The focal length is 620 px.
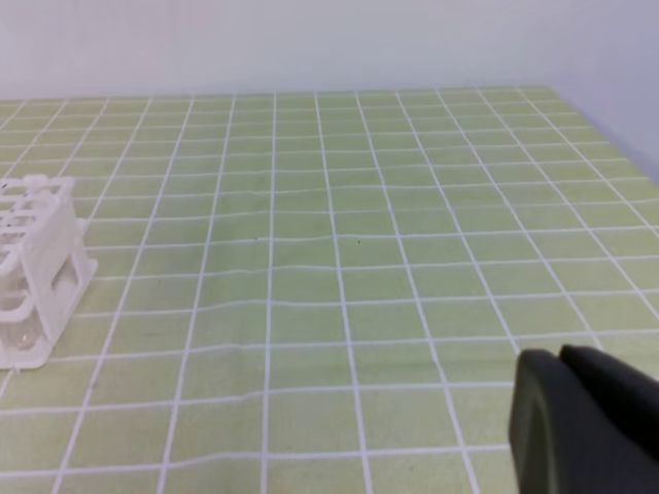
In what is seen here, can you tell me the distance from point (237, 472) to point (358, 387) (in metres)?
0.080

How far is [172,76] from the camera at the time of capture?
2.441 feet

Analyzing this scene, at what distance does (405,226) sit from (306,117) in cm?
25.0

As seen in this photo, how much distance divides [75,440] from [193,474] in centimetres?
6.3

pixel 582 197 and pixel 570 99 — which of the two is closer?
pixel 582 197

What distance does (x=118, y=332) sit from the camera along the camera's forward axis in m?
0.374

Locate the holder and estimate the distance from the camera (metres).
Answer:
[44,270], 0.350 metres

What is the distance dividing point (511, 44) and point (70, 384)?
0.627 m

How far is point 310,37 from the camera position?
725 mm

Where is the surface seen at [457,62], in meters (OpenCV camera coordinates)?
(0.165, -0.241, 0.748)

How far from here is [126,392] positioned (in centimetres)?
33.3

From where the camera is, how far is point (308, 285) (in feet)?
1.359

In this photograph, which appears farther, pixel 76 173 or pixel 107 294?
pixel 76 173

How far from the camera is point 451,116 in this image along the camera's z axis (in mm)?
676

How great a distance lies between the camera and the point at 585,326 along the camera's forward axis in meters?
0.378

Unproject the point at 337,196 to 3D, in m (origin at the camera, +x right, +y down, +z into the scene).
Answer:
(0.016, -0.058, 0.524)

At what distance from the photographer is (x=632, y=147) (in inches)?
32.01

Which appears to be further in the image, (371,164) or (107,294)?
(371,164)
